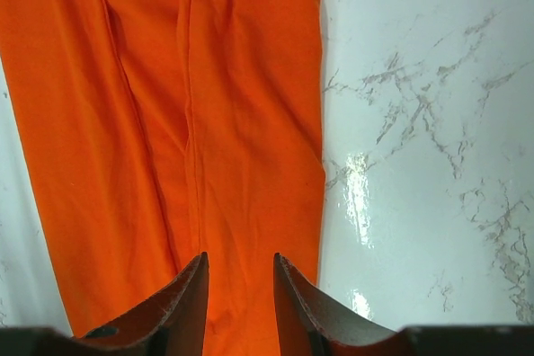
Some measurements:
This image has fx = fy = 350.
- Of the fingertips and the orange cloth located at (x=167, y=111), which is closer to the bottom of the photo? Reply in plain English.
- The fingertips are nearer the bottom of the photo than the orange cloth located at (x=167, y=111).
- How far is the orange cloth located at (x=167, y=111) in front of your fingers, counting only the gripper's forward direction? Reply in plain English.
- Ignoring sideways offset, the orange cloth is ahead of the fingertips along the tool axis by 12.8 centimetres.
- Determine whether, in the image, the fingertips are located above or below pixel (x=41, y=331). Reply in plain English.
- The fingertips appear above pixel (x=41, y=331) in the image.
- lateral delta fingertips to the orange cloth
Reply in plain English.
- The side-to-side move that centers the gripper on the orange cloth is 5.0 centimetres to the left.
